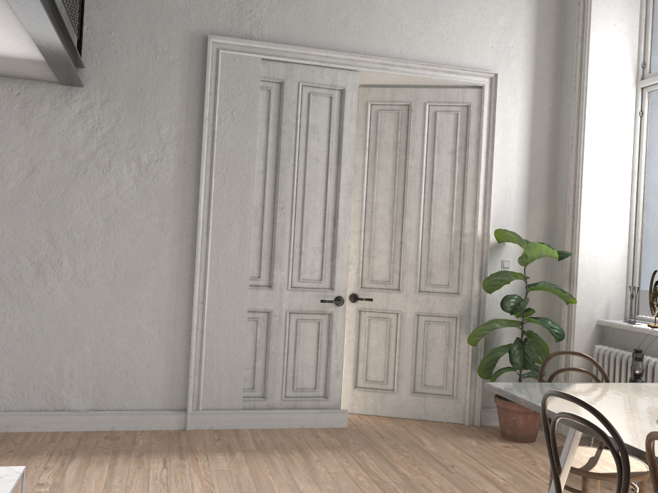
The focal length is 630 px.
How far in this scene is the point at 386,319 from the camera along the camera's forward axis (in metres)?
5.38

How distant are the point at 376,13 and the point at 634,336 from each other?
126 inches

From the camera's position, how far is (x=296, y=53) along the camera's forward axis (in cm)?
487

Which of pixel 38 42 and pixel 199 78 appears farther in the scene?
pixel 199 78

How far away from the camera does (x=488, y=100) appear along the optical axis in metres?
5.29

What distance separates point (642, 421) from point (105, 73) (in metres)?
3.98

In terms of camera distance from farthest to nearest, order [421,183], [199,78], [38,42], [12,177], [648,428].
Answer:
1. [421,183]
2. [199,78]
3. [12,177]
4. [38,42]
5. [648,428]

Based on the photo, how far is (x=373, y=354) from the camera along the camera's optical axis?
5.41 metres

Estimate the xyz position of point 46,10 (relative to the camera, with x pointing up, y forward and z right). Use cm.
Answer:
(123, 326, -147)

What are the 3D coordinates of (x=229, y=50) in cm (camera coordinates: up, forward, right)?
(147, 473, -74)

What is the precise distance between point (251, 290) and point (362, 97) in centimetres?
194

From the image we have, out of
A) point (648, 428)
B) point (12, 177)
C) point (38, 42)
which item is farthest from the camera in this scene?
point (12, 177)

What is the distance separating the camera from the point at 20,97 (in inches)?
172

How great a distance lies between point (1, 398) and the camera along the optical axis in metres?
4.35

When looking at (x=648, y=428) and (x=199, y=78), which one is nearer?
(x=648, y=428)

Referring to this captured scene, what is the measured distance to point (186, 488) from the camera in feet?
11.6

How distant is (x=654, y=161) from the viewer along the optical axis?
5057 millimetres

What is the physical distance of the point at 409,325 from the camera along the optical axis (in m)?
5.35

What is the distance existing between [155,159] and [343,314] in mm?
1864

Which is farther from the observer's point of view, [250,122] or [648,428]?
[250,122]

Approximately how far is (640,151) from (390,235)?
2128 millimetres

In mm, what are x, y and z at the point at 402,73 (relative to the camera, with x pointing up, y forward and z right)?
(1392, 5081, 588)

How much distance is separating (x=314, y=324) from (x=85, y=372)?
172cm
